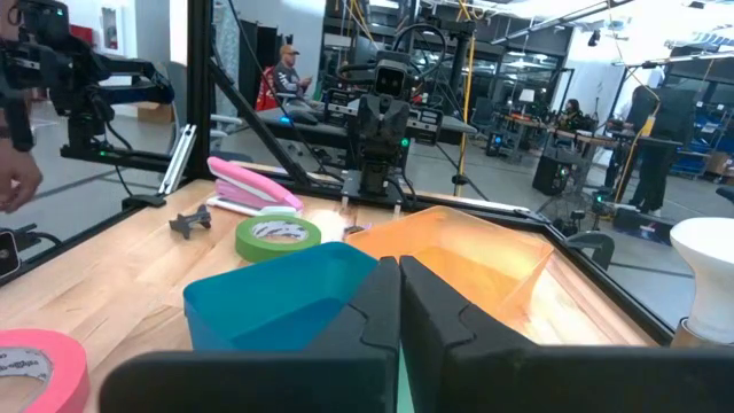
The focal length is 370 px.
How far away from the viewer does the surface at 362,265 sit in metres?

0.4 metres.

How far away from the viewer does the surface at 577,138 sit in metres?

4.0 metres.

How far away from the viewer does the surface at 654,211 sit in metres?

3.5 metres.

How far away from the viewer does the surface at 602,30 sit in metres?

4.3 metres.

